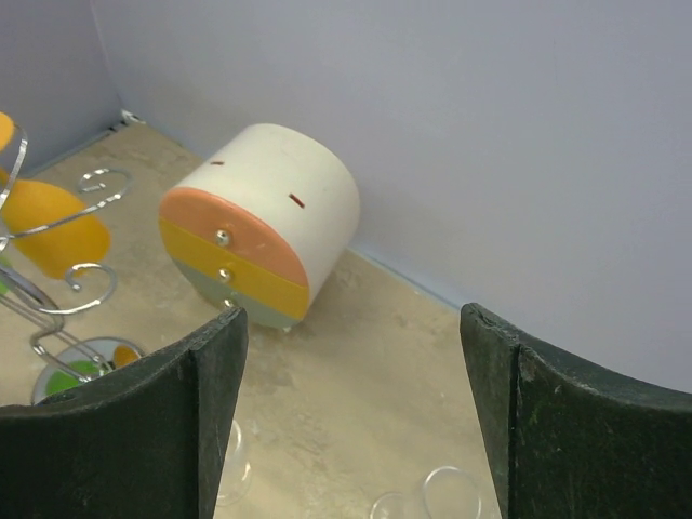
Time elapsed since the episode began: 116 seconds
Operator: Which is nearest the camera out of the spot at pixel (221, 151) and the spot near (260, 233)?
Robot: The spot near (260, 233) is nearer.
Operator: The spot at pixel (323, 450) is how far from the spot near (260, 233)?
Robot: Best guess: 31.3 cm.
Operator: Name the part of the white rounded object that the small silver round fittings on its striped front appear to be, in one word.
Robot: Knobs
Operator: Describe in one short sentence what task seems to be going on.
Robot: The gripper is open above a tabletop with several objects, perhaps about to pick something up.
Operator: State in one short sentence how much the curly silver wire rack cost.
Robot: I can't tell the wire rack's price from the photo.
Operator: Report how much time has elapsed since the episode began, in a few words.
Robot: 116 seconds
